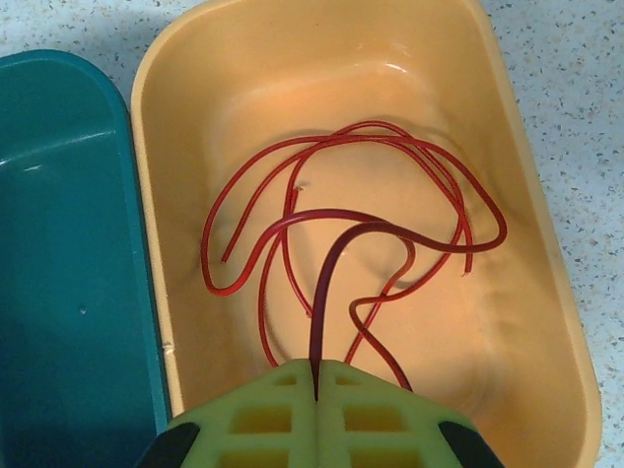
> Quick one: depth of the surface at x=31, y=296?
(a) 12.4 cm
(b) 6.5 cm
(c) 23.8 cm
(c)
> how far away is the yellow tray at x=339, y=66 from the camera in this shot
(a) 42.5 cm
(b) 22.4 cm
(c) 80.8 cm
(b)
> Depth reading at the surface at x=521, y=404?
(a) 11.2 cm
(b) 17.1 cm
(b)
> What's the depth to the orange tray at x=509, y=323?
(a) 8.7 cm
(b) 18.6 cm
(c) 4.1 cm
(b)
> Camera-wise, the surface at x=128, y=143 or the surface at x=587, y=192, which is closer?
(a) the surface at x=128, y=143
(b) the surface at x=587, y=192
(a)
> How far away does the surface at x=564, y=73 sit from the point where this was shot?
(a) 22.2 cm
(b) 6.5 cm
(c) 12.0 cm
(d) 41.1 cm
(a)
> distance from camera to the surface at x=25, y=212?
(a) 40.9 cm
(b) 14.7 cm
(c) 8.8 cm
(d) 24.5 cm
(d)
